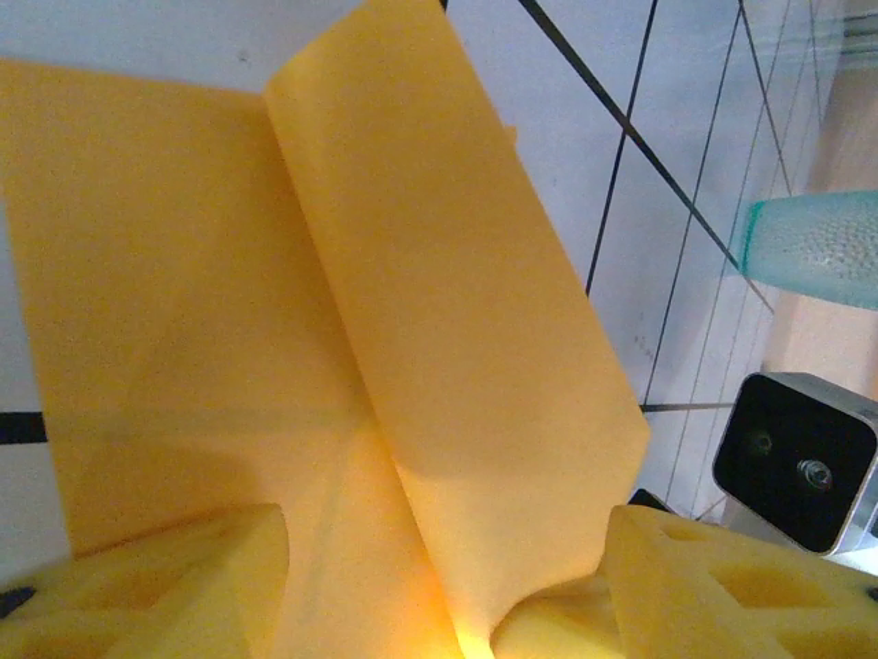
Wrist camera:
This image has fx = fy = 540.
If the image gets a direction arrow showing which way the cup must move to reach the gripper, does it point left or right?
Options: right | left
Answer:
left
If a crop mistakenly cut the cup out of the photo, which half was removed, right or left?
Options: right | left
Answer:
right
